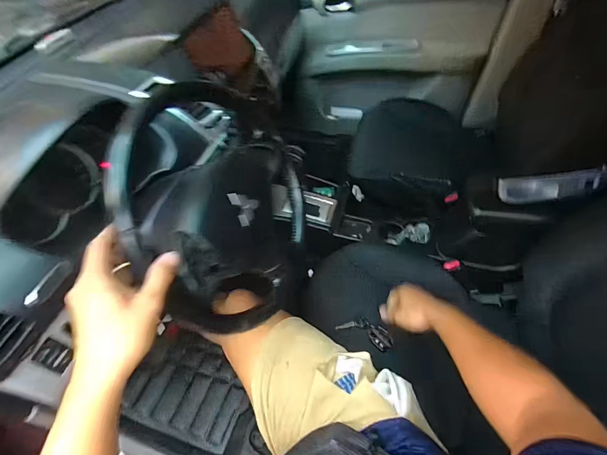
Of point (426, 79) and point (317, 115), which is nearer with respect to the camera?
point (426, 79)

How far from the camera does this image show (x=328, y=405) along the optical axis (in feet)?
1.716

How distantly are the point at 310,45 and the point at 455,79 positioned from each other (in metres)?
0.585

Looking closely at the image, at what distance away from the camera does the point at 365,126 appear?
1.451 meters

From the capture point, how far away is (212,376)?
3.128 feet

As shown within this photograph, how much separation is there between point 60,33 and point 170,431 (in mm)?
1002

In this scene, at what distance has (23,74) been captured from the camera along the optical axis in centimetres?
68.3

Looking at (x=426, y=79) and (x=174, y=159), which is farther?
(x=426, y=79)

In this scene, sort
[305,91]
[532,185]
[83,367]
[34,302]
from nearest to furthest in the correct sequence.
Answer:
[83,367]
[34,302]
[532,185]
[305,91]

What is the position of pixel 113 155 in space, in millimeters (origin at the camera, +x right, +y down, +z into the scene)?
(-202, -76, 362)

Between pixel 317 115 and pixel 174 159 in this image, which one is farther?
pixel 317 115

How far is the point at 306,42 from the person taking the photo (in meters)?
1.346

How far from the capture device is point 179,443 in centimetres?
86.7

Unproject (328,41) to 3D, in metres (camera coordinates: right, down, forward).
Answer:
(0.099, -0.726, 1.328)

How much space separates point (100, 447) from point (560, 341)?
0.799m

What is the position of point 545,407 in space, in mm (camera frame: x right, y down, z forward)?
(246, 183, 346)

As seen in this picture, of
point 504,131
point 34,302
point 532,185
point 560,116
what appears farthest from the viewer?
point 504,131

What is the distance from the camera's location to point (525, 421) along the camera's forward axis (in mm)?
359

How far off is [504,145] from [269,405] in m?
1.242

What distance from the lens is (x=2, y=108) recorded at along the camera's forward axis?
61.3cm

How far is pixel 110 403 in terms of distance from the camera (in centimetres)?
31.3

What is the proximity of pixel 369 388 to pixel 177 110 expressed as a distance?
1.990ft

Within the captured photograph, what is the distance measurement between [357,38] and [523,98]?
632 mm
